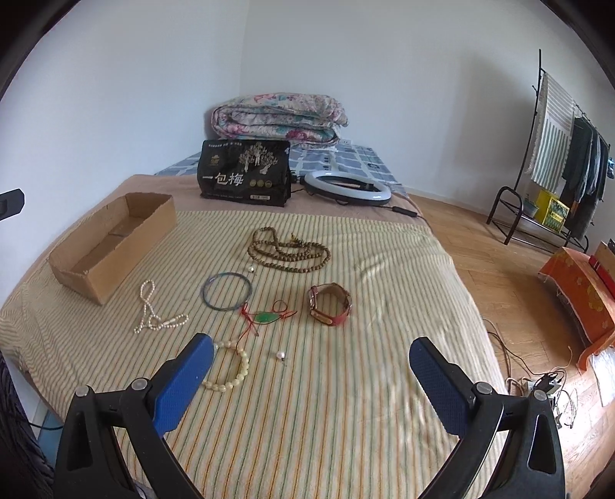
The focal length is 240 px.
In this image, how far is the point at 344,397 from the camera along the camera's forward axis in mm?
210

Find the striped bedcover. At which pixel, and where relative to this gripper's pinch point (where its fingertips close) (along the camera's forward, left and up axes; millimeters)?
(346, 403), offset (75, -35, -99)

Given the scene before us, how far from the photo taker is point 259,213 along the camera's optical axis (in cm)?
48.3

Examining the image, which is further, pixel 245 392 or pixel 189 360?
pixel 245 392

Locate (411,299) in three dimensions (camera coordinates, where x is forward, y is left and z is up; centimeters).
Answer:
(32.9, -15.2, -5.0)

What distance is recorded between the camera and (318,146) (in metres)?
1.174

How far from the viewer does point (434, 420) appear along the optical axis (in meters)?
0.186

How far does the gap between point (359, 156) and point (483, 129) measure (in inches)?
47.71

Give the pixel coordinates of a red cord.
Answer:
(265, 318)

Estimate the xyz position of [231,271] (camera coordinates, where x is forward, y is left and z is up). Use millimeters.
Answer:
(340, 115, -7)

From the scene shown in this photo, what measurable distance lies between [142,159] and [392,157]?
1.615 meters

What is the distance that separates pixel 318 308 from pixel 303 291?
0.116ft

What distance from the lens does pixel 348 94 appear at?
1.318 metres

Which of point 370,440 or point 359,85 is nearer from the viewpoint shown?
point 370,440

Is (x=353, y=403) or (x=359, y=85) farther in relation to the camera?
(x=359, y=85)

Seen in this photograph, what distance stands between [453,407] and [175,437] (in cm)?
22.7

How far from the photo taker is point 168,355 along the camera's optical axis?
0.723 feet

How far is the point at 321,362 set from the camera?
0.794 ft

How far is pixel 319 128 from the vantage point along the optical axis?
3.629ft
